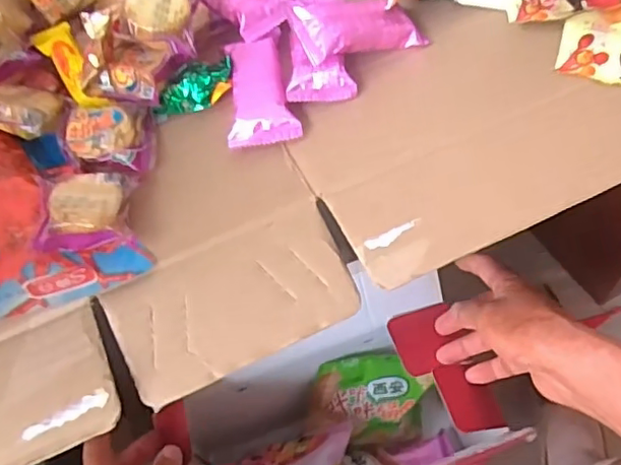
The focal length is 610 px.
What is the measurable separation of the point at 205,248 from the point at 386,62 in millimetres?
178

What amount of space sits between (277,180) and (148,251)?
89mm

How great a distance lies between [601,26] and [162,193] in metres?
0.305

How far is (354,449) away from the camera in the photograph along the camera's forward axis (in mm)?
608

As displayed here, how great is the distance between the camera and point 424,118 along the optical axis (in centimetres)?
38.7

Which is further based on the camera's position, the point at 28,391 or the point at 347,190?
the point at 347,190

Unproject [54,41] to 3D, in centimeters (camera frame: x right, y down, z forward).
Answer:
(-17.2, -12.9, 41.1)

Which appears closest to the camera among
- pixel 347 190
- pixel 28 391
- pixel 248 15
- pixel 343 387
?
pixel 28 391

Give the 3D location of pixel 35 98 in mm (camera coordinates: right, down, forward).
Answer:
(-178, -86, 396)

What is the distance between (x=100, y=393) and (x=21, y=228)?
105mm

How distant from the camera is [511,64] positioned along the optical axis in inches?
15.90

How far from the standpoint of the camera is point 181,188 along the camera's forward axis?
0.377 metres

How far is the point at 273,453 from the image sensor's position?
573 mm

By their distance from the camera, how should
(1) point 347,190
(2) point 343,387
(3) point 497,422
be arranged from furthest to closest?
(2) point 343,387 > (3) point 497,422 > (1) point 347,190

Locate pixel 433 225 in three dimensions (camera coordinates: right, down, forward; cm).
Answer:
(7.2, -0.4, 35.6)

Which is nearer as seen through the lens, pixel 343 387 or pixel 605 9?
pixel 605 9

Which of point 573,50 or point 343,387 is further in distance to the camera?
point 343,387

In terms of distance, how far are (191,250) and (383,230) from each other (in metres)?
0.113

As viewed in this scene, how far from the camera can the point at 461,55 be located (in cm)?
41.0

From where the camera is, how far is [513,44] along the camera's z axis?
0.412 m

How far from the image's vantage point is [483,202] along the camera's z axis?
35.9 centimetres

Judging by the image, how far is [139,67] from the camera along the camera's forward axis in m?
0.390

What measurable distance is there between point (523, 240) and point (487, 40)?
18.91 inches
